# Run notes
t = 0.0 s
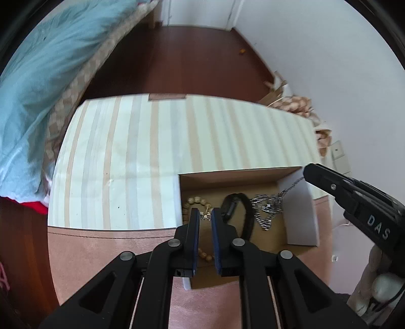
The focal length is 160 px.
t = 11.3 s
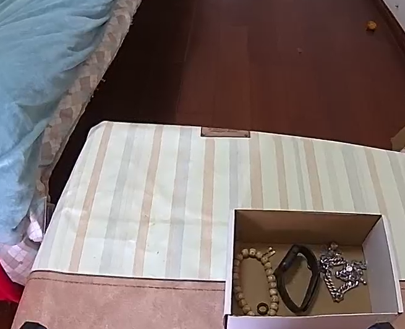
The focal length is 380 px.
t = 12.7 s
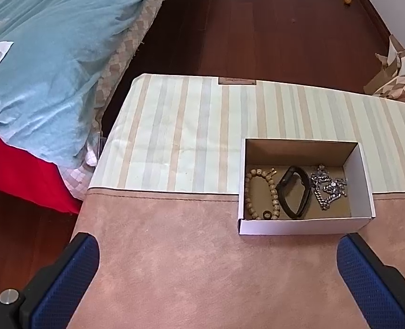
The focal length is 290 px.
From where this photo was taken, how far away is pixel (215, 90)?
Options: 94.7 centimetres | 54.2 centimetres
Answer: 54.2 centimetres
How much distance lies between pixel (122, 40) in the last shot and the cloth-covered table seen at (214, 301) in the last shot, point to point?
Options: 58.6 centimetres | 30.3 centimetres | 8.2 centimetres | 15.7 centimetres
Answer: 58.6 centimetres
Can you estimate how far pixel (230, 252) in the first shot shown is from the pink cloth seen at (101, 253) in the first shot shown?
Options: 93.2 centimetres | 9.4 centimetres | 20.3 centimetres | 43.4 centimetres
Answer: 20.3 centimetres
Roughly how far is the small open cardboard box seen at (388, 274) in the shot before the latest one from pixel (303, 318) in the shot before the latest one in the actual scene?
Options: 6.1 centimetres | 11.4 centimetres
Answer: 11.4 centimetres
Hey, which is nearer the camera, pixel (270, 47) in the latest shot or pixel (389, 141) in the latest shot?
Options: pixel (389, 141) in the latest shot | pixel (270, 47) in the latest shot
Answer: pixel (389, 141) in the latest shot
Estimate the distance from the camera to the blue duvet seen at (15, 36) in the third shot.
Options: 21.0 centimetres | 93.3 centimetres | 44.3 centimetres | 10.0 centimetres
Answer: 44.3 centimetres
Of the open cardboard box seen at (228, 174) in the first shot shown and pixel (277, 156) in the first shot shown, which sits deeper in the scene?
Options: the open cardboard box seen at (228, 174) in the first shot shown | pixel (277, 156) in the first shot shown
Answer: pixel (277, 156) in the first shot shown
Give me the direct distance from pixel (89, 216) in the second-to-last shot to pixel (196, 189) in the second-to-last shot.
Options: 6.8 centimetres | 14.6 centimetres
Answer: 14.6 centimetres
